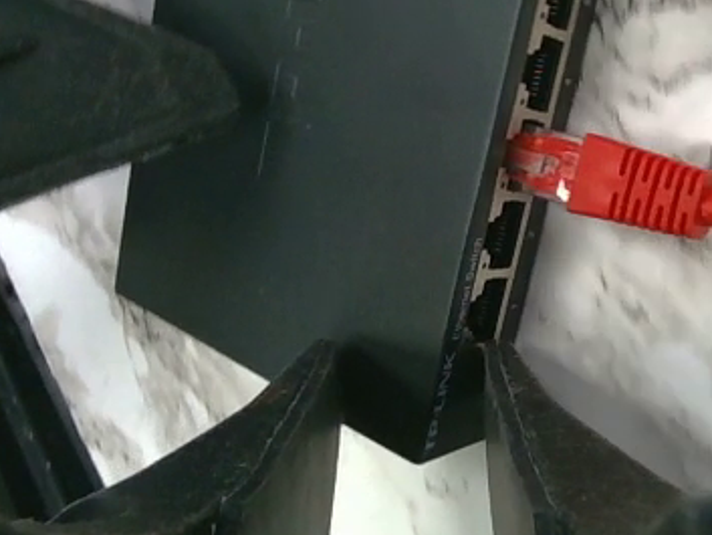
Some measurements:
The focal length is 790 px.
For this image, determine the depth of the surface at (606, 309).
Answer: The camera is 0.142 meters from the surface at (606, 309).
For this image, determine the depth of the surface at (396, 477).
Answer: The camera is 0.178 meters from the surface at (396, 477).
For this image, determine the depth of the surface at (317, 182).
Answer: The camera is 0.153 meters from the surface at (317, 182).
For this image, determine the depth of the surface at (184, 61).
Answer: The camera is 0.149 meters from the surface at (184, 61).
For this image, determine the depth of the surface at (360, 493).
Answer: The camera is 0.186 meters from the surface at (360, 493).
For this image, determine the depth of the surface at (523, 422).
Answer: The camera is 0.098 meters from the surface at (523, 422).
